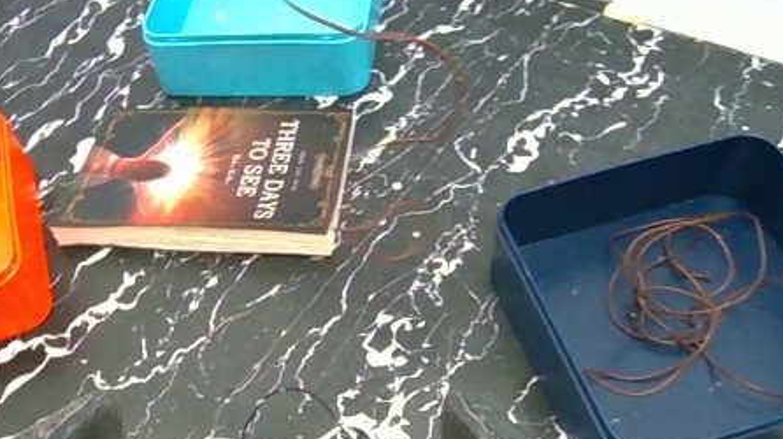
In the image, the dark blue tray at [710, 415] is, relative to the teal bin at [234, 46], on the right.
Carrying the dark blue tray at [710, 415] to the book means a horizontal move to the left in the frame.
In this shot, the vertical image direction of the teal bin at [234, 46] with respect to the book is up.
